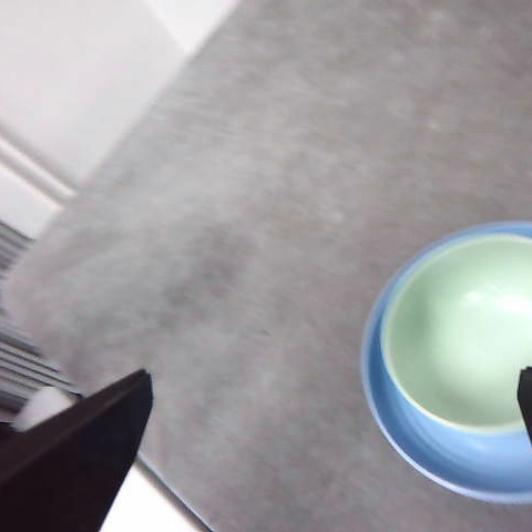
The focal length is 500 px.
lateral offset of the green bowl at (492,328) from the gripper fingers? Roughly is fine.

I'd say 12cm to the right.

Ignoring left-right and up-down, how far ahead of the fingers along the gripper's axis is the green bowl at (492,328)? Roughly is fine.

23cm forward.

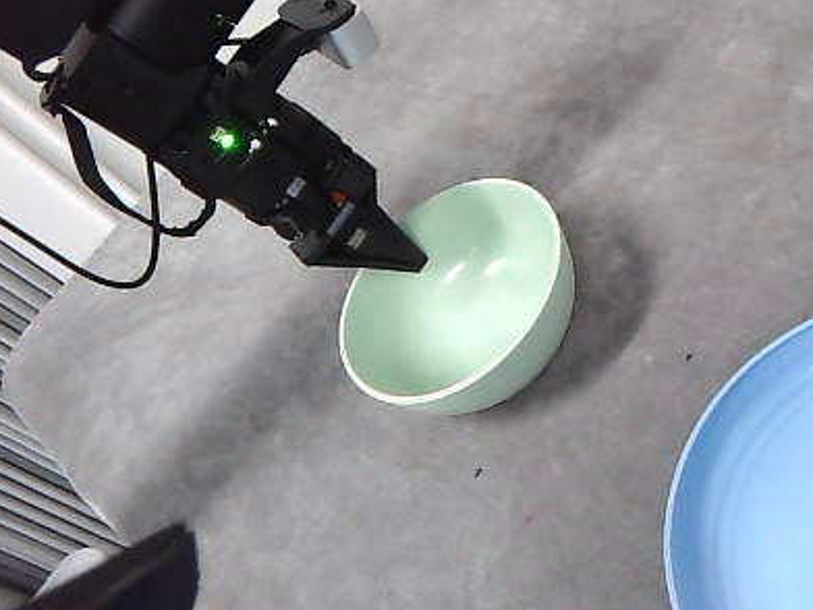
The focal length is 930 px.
lateral offset of the green bowl at (463,299) from the gripper fingers? Roughly is fine.

I'd say 4cm to the left.

Ignoring left-right and up-down, how far ahead of the fingers along the gripper's axis is the green bowl at (463,299)? Roughly is fine.

39cm forward.

